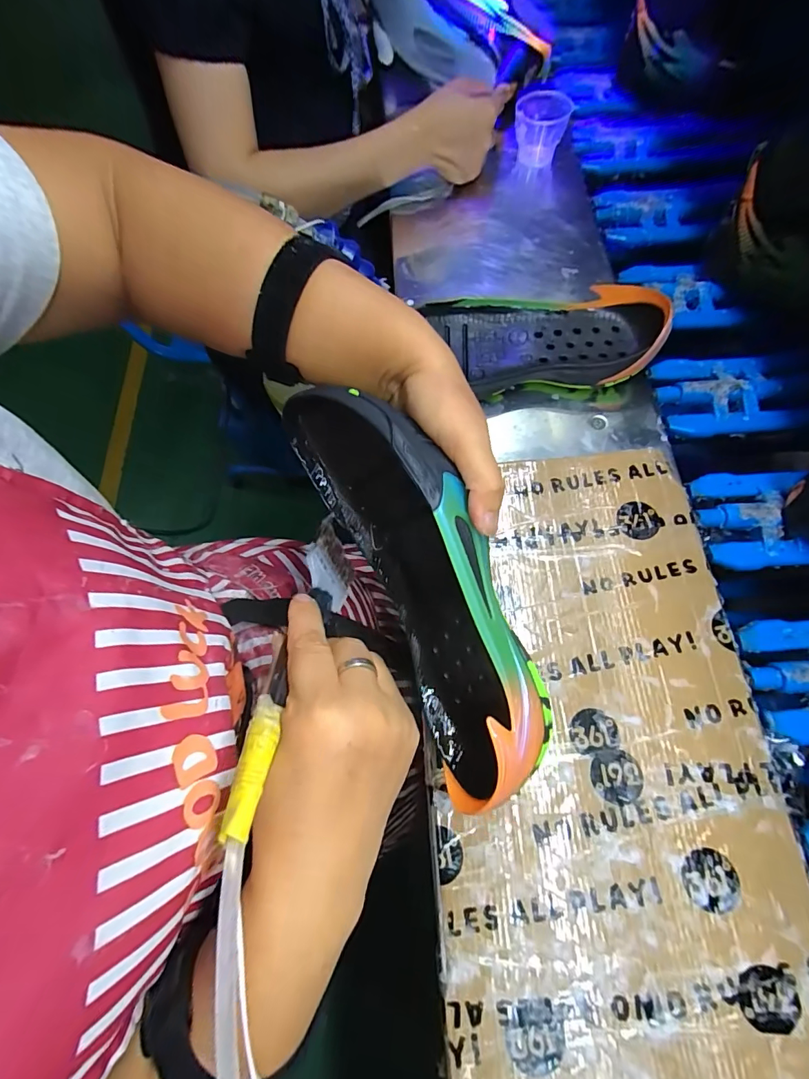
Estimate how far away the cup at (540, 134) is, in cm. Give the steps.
Opposite edges: (542, 89), (542, 168)
Actual size ≈ 9.7 cm
Size in pixels = 168 − 89 = 79 px
Focal length ≈ 430 px
Distance = focal length × actual size / size in pixels = 430 × 9.7 / 79 = 52.8 cm
